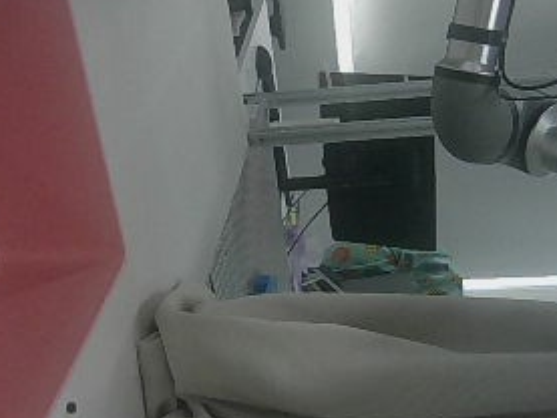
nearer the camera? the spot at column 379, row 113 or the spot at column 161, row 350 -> spot at column 161, row 350
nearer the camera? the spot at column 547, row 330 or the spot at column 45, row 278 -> spot at column 45, row 278
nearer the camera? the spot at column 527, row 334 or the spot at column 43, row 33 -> spot at column 43, row 33
